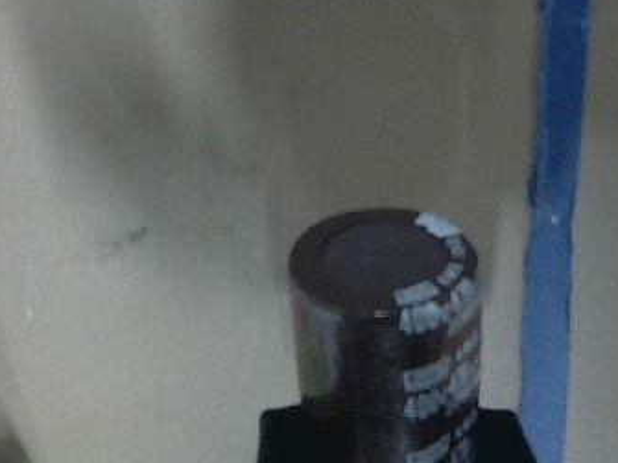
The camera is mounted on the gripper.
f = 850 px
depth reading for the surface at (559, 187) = 0.165 meters
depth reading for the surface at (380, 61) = 0.153 meters
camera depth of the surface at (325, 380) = 0.138 meters
